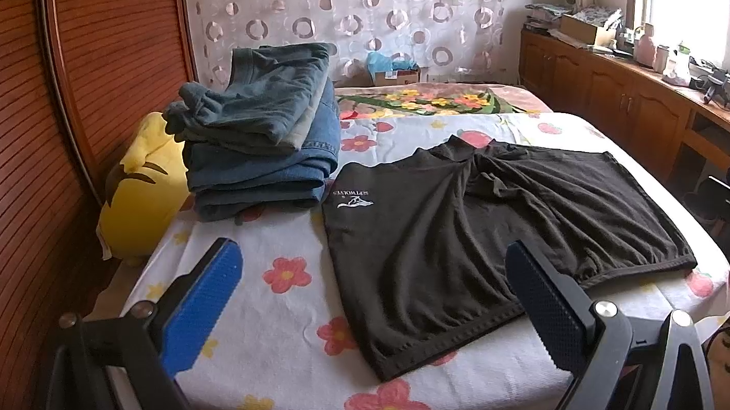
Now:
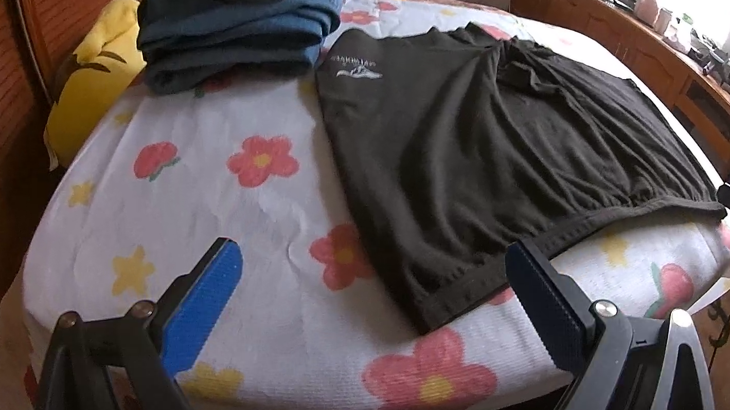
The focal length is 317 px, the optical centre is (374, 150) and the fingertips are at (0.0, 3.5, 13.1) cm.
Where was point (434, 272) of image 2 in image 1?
[390, 345]
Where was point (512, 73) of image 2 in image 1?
[480, 183]
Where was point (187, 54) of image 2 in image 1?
[226, 193]
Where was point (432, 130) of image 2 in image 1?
[404, 248]
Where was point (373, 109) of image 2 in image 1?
[365, 231]
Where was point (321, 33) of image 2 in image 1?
[323, 177]
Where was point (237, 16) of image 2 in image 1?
[261, 169]
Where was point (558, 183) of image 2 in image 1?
[497, 279]
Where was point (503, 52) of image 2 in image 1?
[474, 165]
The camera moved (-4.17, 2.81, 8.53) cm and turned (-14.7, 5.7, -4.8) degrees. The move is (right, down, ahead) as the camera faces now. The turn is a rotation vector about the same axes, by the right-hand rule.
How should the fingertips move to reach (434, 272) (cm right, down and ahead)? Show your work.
Match in image 1: (390, 345)
Lens distortion: significant, but it mostly cancels in the depth
Corrected for the turn = (390, 345) rotated by (14.7, -5.7, 4.8) degrees = (347, 246)
Parallax in x = 347 − 434 = -87 px
Pixels from centre = 347 − 374 = -27 px
Depth = (focal length × move right − pixels from centre × move ahead) ÷ parallax = (317 × (-4.17) − (-27) × 8.53) ÷ (-87) = (-1321.89 − (-230.31)) ÷ (-87) = -1091.58 ÷ (-87) = 12.5 cm
Right of the camera ≈ 2.5 cm
Down from the camera ≈ 5.1 cm
From the fingertips = (right, down, depth) − fingertips = (2.5, 5.1, 12.5) − (0.0, 3.5, 13.1) = (2.5, 1.6, -0.6) cm
Would the fingertips close on that exact spot? maybe
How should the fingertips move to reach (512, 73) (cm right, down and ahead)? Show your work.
Match in image 1: (480, 183)
Lens distortion: too large to triangulate
Depth ≈ 26.3 cm
Right of the camera ≈ 12.6 cm
Down from the camera ≈ -7.1 cm
From the fingertips = (right, down, depth) − fingertips = (12.6, -7.1, 26.3) − (0.0, 3.5, 13.1) = (12.6, -10.6, 13.2) cm
Would the fingertips close on that exact spot? no
